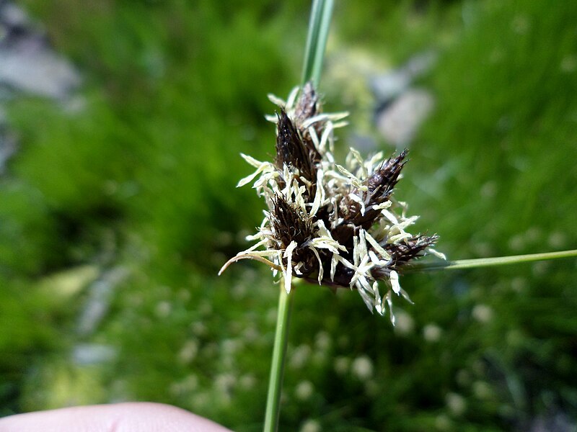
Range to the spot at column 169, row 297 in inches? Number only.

20.5

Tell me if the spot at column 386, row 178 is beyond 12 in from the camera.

no

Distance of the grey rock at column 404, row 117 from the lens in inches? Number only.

27.0

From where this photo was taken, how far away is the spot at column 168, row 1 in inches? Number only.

31.6

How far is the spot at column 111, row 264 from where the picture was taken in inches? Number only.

26.0

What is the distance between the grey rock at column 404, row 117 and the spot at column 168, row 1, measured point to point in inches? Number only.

15.6

